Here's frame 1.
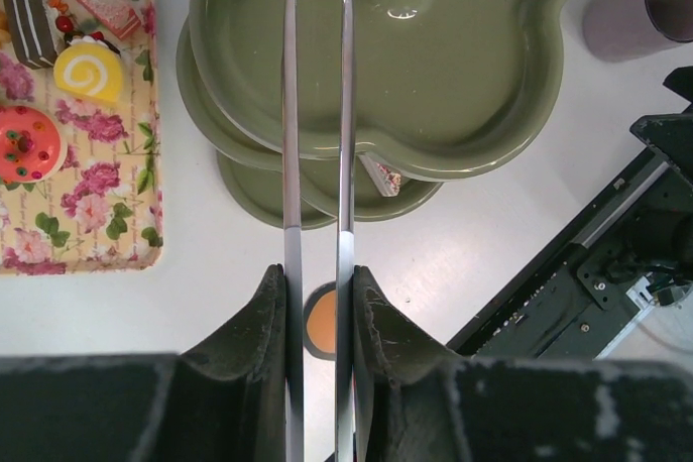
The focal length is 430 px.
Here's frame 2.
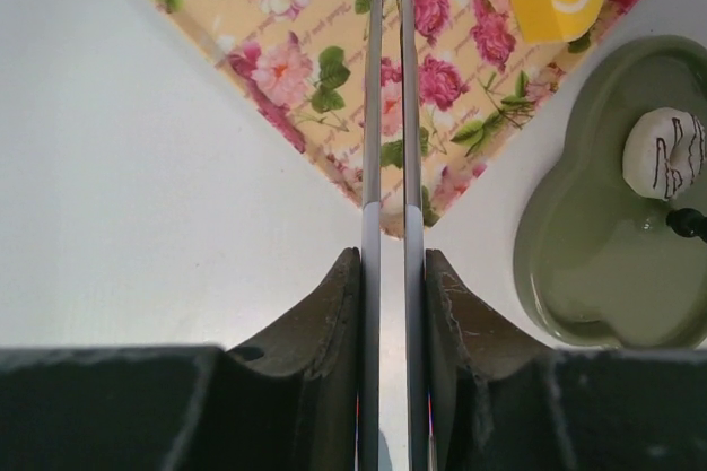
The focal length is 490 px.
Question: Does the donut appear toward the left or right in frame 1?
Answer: left

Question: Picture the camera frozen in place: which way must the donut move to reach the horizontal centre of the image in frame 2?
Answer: left

